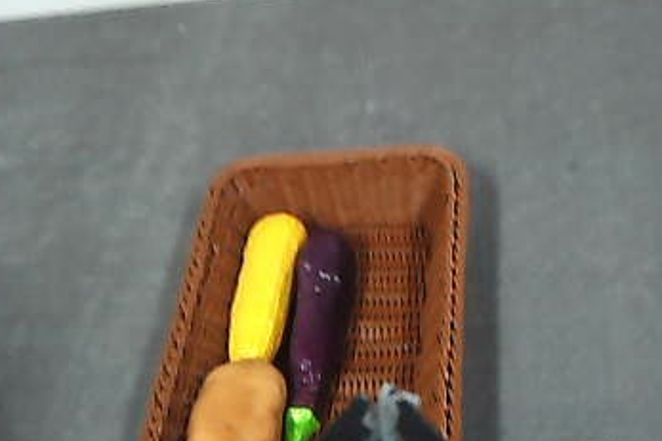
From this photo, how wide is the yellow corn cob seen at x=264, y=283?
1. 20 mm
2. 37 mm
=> 2
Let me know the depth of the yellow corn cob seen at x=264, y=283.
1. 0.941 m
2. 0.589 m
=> 2
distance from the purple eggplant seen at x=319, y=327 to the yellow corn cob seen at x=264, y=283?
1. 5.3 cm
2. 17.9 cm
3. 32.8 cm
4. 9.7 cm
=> 1
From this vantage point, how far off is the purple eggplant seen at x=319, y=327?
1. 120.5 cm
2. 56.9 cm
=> 2
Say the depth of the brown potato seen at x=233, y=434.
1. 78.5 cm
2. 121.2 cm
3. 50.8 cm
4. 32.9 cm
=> 3
